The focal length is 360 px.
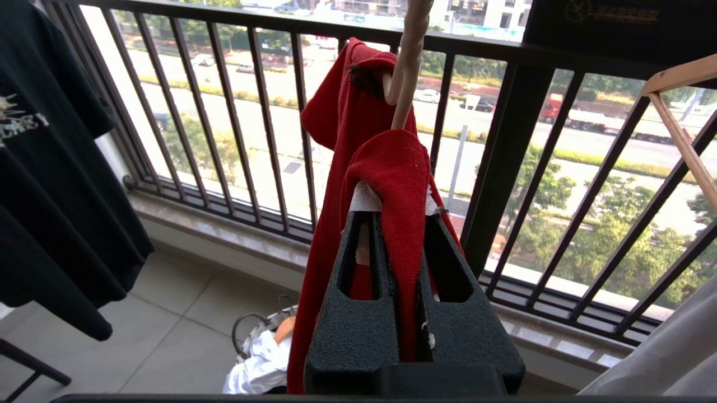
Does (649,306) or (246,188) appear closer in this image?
(649,306)

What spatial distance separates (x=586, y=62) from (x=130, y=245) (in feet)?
3.777

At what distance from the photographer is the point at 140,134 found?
150.1 centimetres

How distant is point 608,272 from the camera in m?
1.015

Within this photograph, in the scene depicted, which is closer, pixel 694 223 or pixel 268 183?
pixel 694 223

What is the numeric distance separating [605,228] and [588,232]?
41 millimetres

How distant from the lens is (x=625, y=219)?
3.019 feet

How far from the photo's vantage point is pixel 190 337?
4.689 feet

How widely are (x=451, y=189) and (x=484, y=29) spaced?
43.9cm

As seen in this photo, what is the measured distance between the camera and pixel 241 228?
1.498 meters

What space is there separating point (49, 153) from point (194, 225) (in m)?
0.802

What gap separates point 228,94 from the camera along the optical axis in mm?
1178

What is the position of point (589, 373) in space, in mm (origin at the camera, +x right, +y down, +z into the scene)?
(709, 534, 1107)

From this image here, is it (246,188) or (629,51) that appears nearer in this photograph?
(629,51)

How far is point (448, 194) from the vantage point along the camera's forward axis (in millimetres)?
1062

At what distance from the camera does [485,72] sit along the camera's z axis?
2.708ft

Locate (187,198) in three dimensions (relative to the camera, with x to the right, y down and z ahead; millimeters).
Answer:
(-764, -14, 1590)
